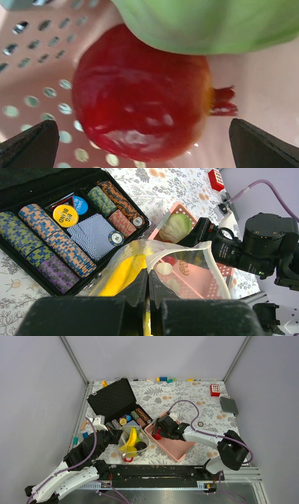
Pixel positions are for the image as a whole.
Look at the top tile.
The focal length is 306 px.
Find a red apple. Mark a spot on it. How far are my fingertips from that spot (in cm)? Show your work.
Where the fingertips would meet: at (143, 128), depth ≈ 14.9 cm
Red apple: at (139, 101), depth ≈ 13.4 cm
Ahead = object depth − fingertip depth = 13.4 − 14.9 = -1.5 cm
Right of the fingertips ≈ -0.2 cm
Down from the fingertips ≈ -1.3 cm
Straight-line distance = √(ahead² + right² + down²) = √((-1.5)² + (-0.2)² + (-1.3)²) = 2.0 cm
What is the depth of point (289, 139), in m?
0.178
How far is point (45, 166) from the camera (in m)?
0.131
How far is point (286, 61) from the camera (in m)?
0.166
